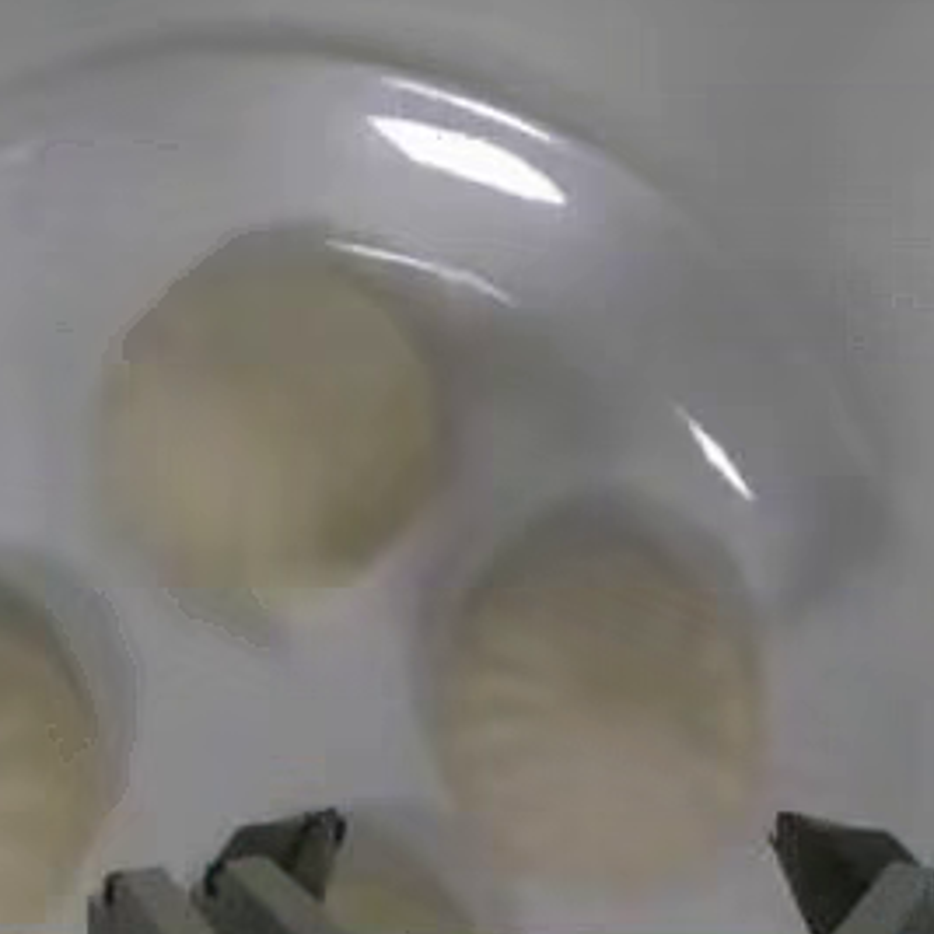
Width of the baozi please. I need it in cm. Round it.

About 8 centimeters.

